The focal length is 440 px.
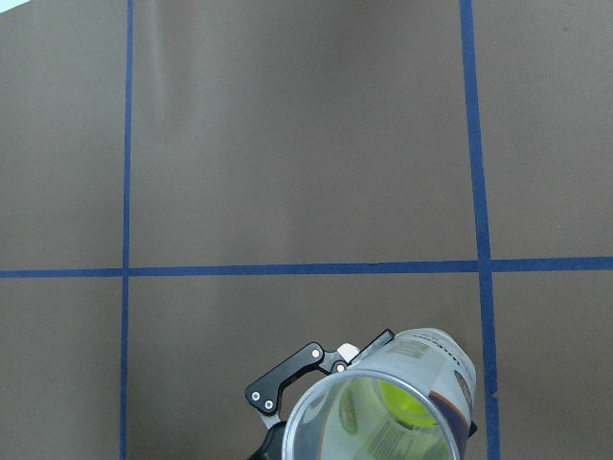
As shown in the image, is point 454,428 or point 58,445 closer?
point 454,428

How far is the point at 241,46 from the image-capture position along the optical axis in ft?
1.585

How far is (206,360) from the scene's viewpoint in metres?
0.474

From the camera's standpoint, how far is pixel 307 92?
44.5 centimetres

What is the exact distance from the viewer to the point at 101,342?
1.775ft

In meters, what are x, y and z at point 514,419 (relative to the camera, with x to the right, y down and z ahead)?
(0.164, 0.150, 0.347)

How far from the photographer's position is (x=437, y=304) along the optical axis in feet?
1.242

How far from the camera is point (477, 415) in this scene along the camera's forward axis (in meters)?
0.358

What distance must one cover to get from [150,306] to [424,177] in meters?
0.337

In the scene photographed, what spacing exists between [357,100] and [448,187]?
0.121 m

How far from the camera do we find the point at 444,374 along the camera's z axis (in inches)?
8.58

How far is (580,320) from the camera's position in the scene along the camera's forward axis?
33.4cm

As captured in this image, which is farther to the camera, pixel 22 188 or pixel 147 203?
pixel 22 188

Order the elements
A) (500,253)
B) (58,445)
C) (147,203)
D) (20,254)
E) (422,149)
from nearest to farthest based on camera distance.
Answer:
1. (500,253)
2. (422,149)
3. (147,203)
4. (58,445)
5. (20,254)

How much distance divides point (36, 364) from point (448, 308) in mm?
538

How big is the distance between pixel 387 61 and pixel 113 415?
49.9 centimetres

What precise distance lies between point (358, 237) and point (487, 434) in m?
0.194

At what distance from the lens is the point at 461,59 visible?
0.385 m

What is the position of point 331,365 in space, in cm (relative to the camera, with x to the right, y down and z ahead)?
(1.6, 8.9, 28.7)

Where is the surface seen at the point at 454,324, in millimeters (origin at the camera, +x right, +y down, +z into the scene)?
(124, 81, 372)

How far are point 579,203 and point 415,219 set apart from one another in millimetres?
126

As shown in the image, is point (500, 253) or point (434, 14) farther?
point (434, 14)

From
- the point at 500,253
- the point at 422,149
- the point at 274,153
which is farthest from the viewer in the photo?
the point at 274,153
